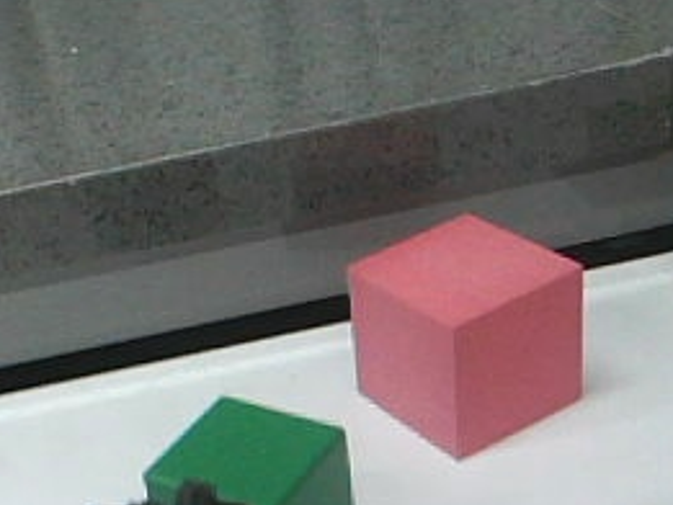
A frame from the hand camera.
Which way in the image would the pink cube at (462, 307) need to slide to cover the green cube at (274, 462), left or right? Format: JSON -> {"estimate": "left"}
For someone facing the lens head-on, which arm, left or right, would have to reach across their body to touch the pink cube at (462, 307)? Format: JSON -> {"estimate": "right"}
